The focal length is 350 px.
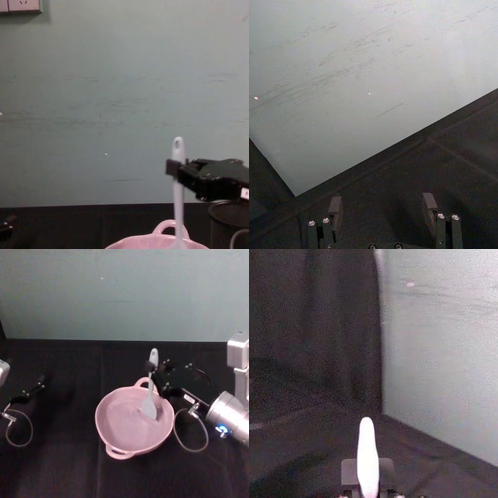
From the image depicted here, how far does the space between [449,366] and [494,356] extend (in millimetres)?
117

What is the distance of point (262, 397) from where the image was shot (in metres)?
0.67

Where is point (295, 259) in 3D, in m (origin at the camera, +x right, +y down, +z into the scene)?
(-0.193, -0.285, 0.822)

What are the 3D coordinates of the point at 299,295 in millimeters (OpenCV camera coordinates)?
(-191, -200, 862)

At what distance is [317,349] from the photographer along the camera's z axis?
0.94m

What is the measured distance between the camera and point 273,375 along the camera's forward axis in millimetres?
783

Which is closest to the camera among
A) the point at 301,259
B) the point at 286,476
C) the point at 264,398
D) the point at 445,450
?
the point at 286,476

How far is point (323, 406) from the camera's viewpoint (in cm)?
63.7

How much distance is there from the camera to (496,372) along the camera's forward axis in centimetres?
77.6

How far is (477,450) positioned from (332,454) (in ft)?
1.60

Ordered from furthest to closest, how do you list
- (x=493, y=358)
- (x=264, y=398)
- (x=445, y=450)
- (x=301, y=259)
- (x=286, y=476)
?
(x=301, y=259) → (x=493, y=358) → (x=264, y=398) → (x=445, y=450) → (x=286, y=476)

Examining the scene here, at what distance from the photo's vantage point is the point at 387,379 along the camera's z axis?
1014 mm

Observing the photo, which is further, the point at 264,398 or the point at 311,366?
the point at 311,366

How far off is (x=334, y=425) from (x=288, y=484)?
0.476ft

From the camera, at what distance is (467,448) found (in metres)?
0.89

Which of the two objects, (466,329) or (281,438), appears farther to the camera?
(466,329)

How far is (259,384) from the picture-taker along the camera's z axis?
0.73 m

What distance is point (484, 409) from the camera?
2.707 ft

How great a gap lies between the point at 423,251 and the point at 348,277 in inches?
8.03

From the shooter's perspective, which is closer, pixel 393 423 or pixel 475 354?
pixel 393 423

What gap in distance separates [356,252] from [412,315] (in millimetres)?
214

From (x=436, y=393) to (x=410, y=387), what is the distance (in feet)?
0.27

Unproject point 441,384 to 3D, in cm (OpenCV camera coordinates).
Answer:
(16.9, 2.4, 88.7)
